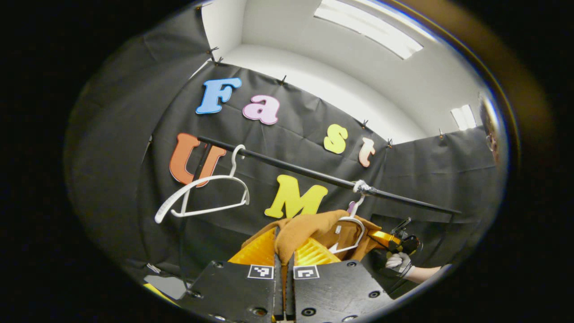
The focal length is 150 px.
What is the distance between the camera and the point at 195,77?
0.650 m

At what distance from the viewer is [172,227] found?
1.762 ft

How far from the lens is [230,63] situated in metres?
0.795

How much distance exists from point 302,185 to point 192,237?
2.344ft

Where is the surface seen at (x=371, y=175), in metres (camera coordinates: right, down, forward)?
(0.672, 0.098, 0.965)

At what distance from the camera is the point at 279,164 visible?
29.3cm

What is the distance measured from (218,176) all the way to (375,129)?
4.324ft

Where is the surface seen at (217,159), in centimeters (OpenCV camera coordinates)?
(-33.8, -2.6, 66.5)

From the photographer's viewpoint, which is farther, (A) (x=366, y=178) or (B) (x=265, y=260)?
(A) (x=366, y=178)

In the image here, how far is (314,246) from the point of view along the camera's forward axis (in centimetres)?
9.6

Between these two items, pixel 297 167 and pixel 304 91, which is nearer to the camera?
pixel 297 167

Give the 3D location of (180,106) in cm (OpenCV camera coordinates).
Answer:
(-63.3, -39.3, 62.6)

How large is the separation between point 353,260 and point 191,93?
3.401 ft

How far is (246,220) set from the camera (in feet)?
2.173

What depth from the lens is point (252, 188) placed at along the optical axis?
69.5cm

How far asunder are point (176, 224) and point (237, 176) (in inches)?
19.48

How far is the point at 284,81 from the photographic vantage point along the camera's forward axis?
881 mm

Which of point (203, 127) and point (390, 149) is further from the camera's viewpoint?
point (390, 149)

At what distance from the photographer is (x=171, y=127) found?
23.91 inches

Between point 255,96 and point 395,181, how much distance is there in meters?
1.199

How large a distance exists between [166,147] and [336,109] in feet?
3.843

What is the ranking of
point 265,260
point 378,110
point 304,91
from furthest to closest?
point 378,110
point 304,91
point 265,260

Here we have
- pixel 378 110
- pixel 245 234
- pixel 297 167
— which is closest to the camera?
pixel 297 167
